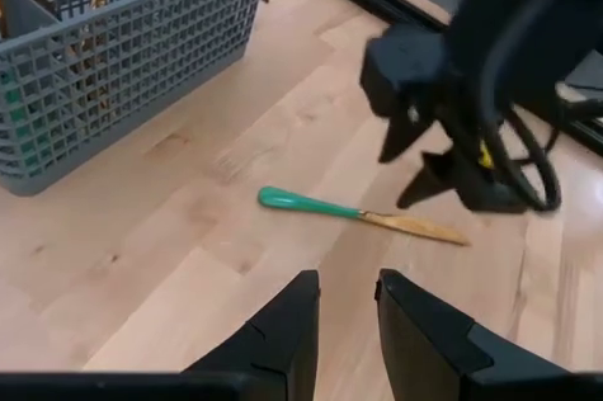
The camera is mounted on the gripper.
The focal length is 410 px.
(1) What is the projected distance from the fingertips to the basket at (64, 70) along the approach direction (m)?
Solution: 0.184
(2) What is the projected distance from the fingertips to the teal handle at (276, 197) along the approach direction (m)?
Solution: 0.265
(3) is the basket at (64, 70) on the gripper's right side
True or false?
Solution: False
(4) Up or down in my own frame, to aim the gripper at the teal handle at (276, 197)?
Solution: down
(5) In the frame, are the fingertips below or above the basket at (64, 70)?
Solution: Below
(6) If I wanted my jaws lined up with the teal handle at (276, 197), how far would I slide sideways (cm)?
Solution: left by 4.6
